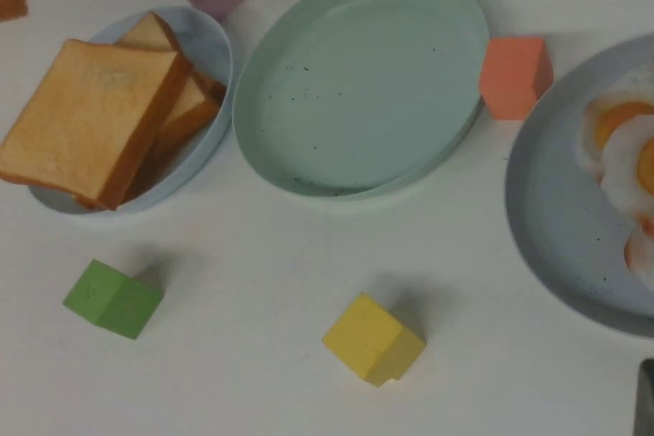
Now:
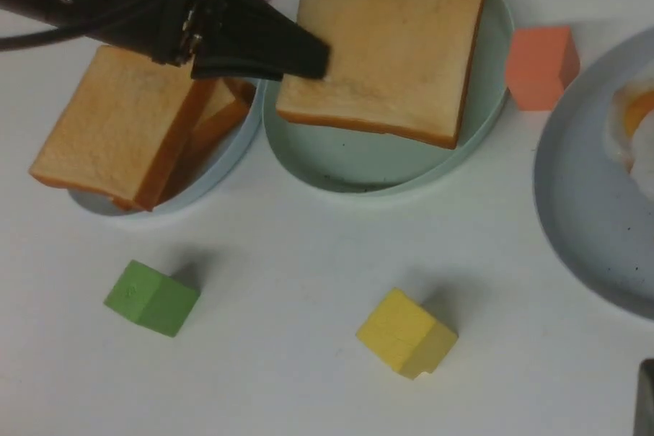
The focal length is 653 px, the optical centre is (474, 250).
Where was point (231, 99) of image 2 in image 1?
[200, 98]
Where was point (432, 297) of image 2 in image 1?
[401, 304]
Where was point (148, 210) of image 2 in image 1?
[112, 209]
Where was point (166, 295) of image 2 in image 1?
[127, 297]
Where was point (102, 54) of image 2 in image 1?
[67, 48]
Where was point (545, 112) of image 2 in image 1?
[518, 121]
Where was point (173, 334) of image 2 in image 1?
[134, 336]
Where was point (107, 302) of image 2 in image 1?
[65, 302]
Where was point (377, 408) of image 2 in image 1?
[342, 415]
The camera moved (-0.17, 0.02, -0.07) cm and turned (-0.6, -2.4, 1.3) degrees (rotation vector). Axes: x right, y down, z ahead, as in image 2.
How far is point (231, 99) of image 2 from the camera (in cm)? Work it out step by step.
Same point in image 1: (200, 98)
Lens distortion: small
With the camera's turn undone = (200, 98) rotated by (0.6, 2.4, -1.3) degrees = (228, 99)
Parallax in x = 228 - 231 = -3 px, too small to triangulate
Depth ≈ 46.3 cm
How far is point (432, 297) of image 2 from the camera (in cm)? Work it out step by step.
Same point in image 1: (401, 304)
Lens distortion: small
With the camera's turn undone = (401, 304) rotated by (0.6, 2.4, -1.3) degrees = (430, 298)
Parallax in x = 430 - 432 = -2 px, too small to triangulate
Depth ≈ 39.0 cm
